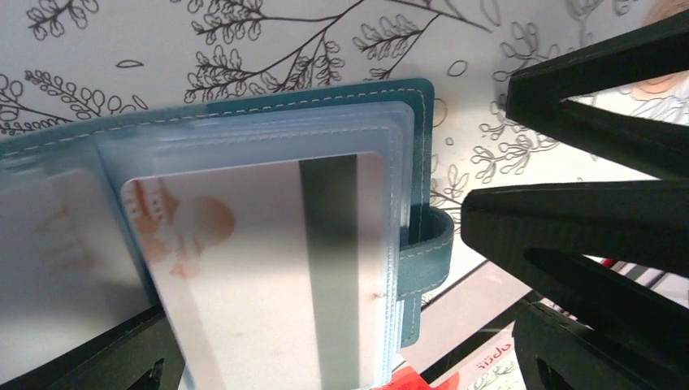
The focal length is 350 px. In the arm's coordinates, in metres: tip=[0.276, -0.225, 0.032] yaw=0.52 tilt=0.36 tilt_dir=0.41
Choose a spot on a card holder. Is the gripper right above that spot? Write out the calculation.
Card holder: at (307, 134)
Spot straight below the gripper: (348, 312)
Error right in the image ≈ -0.007 m
Error up in the image ≈ 0.051 m
Image right, in the arm's axes = (cos(yaw), sin(yaw)) = (cos(0.52), sin(0.52)) = (0.868, 0.497)
Image up, in the arm's axes = (-sin(yaw), cos(yaw)) = (-0.497, 0.868)
Move = error right × image right + error up × image up = -0.007 × (0.868, 0.497) + 0.051 × (-0.497, 0.868) = (-0.031, 0.041) m
Goal = tip + move = (0.276, -0.225) + (-0.031, 0.041) = (0.245, -0.184) m
Length of the move = √((-0.031)² + 0.041²) = 0.051 m
Lined up (within 0.02 m)? 0.051 ≥ 0.02, so no
